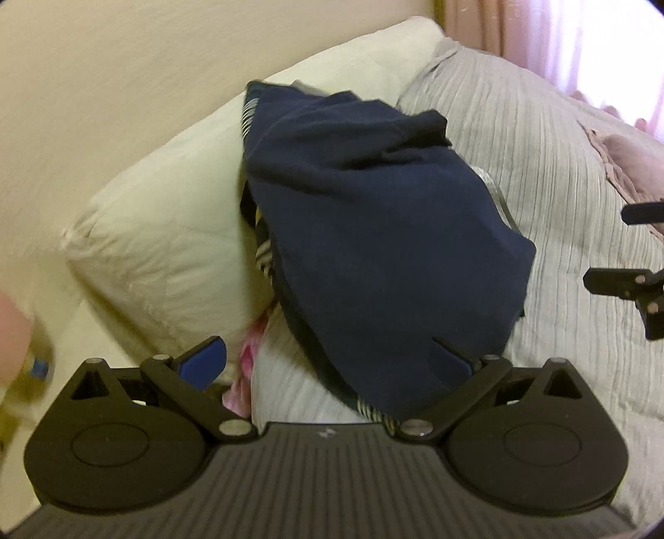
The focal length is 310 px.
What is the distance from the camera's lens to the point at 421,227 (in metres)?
0.321

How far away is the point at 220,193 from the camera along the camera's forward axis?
39.7cm

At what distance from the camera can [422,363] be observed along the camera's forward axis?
1.069 ft

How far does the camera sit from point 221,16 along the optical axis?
40.0cm

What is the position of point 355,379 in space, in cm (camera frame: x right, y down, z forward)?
(2.7, 12.0, 33.7)

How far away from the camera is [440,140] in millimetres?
342

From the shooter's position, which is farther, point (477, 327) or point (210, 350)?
point (477, 327)

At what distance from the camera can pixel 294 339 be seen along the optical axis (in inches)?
17.28

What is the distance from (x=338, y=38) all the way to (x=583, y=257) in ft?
2.543

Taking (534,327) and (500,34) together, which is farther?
(500,34)

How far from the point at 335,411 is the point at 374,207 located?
252mm

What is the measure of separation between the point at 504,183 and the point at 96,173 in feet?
2.277

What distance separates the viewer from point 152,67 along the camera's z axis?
36.0cm

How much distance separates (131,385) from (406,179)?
1.042 ft

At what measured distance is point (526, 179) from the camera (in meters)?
0.470

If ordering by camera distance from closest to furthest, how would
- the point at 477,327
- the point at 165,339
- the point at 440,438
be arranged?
the point at 440,438, the point at 477,327, the point at 165,339

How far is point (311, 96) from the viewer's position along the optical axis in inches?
16.03

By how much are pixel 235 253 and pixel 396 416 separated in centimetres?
30.9

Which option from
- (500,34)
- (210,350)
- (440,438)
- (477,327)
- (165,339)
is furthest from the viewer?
(500,34)

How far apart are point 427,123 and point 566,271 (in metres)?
0.338

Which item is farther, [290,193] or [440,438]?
[290,193]

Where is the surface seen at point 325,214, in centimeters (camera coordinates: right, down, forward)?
(-0.7, -6.4, 33.3)

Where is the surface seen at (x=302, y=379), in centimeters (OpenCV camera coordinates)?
(-3.9, 14.2, 39.8)
